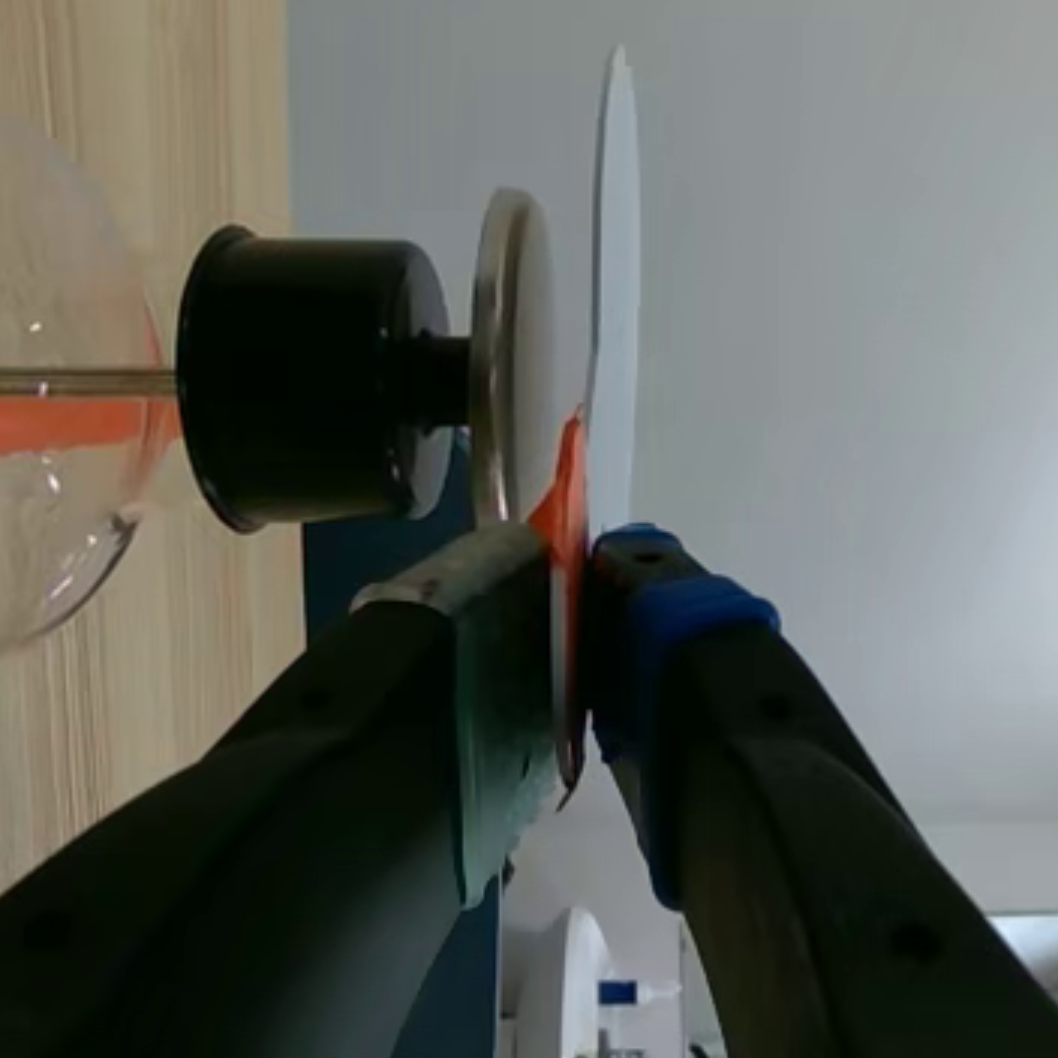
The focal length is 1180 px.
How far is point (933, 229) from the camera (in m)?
1.197
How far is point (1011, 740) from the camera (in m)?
2.302
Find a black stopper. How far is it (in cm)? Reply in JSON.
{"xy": [323, 368], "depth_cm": 14.1}
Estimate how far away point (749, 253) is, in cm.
122.0
